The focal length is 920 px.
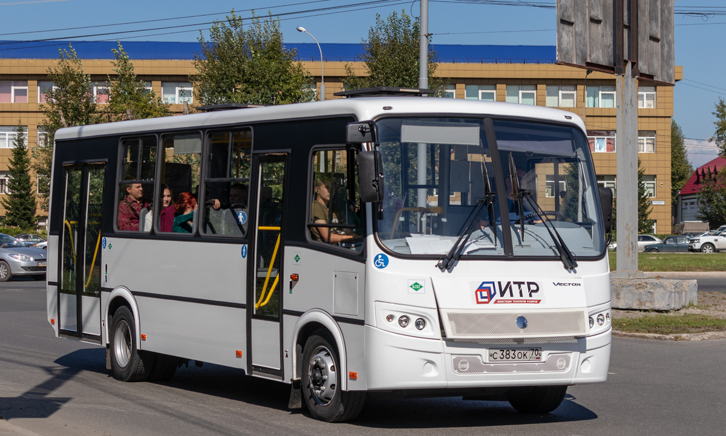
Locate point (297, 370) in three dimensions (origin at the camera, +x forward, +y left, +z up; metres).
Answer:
(7.99, 0.57, -1.33)

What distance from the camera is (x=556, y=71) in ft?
237

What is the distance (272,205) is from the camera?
8484 mm

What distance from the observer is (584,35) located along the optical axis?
17812mm

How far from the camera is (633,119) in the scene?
59.6 feet

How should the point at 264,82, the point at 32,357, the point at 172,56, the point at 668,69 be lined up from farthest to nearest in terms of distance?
the point at 172,56 > the point at 264,82 > the point at 668,69 > the point at 32,357

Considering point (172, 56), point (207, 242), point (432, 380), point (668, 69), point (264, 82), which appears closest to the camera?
point (432, 380)

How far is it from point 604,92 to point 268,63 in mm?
46039

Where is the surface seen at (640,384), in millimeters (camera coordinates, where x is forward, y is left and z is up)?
(10047, -3033, -1819)

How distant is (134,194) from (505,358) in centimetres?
524

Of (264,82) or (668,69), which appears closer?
(668,69)

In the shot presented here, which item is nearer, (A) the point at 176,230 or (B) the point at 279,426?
(B) the point at 279,426

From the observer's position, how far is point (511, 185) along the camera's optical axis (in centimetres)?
760

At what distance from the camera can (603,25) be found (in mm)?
18125

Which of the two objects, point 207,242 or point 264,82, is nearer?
point 207,242

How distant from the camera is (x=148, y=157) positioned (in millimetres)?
10523

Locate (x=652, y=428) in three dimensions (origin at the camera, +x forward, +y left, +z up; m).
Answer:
(7.51, -2.37, -1.72)

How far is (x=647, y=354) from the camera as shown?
12820 millimetres

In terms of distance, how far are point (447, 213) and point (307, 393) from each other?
197cm

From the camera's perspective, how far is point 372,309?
7094 mm

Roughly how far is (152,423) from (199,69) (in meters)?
29.4

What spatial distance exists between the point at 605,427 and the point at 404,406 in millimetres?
1954

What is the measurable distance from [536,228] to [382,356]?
1.74m
